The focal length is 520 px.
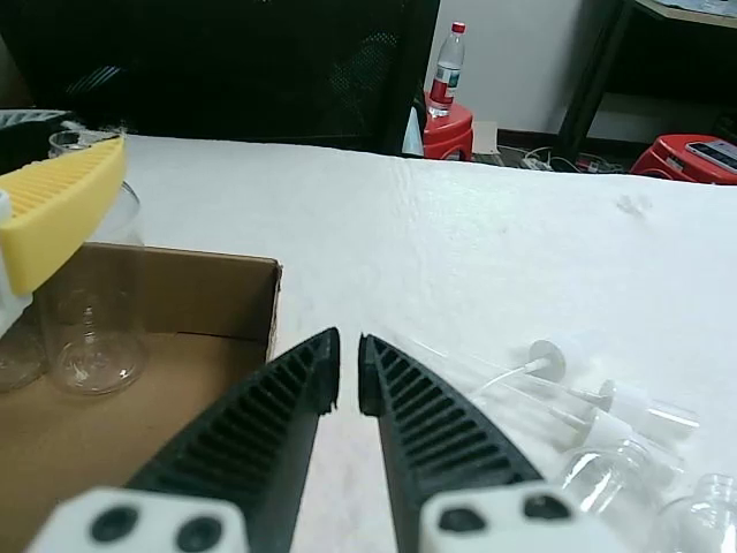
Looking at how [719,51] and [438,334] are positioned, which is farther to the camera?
[719,51]

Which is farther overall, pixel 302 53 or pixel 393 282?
pixel 302 53

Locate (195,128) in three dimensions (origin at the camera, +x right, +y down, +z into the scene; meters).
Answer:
(-0.175, -0.146, 0.543)

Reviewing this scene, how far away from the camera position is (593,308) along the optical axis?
0.355 metres

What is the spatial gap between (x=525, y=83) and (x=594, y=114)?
239mm

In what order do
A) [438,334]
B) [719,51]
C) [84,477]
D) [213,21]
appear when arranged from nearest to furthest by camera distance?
[84,477]
[438,334]
[213,21]
[719,51]

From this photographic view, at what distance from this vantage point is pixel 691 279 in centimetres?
38.7

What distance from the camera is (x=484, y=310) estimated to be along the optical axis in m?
0.346

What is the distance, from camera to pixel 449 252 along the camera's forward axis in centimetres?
39.2

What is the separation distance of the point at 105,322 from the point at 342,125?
0.354 m

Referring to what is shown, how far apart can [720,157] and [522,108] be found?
0.610 m

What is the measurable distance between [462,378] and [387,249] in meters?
0.126

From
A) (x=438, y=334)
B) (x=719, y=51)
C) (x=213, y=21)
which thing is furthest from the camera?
(x=719, y=51)

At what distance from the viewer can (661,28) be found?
151.8 cm

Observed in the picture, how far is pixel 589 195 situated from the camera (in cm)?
47.0

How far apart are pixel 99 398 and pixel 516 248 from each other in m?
0.296

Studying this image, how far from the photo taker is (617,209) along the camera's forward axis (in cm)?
45.6

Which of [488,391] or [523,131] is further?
[523,131]

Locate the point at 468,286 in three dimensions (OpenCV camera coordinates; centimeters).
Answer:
(7.3, 1.2, 36.4)

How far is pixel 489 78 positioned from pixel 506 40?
120mm

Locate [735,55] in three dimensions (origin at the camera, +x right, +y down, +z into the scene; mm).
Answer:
(1113, -641, 1558)

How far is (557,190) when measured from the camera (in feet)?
1.547

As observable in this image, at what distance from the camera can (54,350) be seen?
246mm
